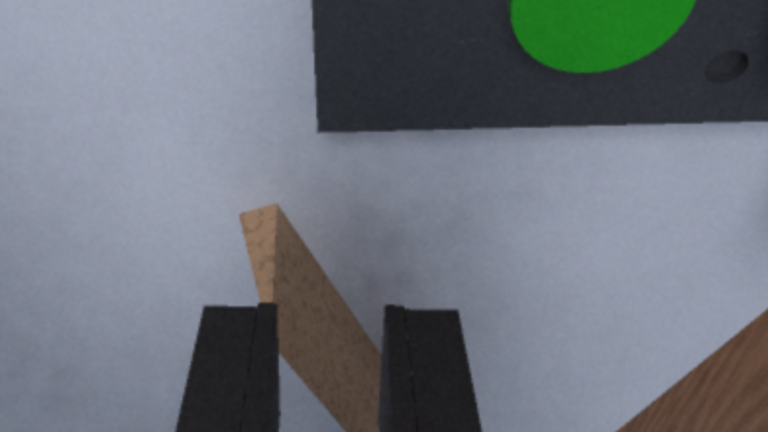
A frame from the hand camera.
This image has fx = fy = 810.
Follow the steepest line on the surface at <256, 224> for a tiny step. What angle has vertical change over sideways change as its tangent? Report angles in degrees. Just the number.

90

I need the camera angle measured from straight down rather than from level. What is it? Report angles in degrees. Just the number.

49

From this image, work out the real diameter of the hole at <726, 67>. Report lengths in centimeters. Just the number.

1.0

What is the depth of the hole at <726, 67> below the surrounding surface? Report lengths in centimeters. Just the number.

0.4

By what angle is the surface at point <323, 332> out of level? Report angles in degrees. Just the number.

90

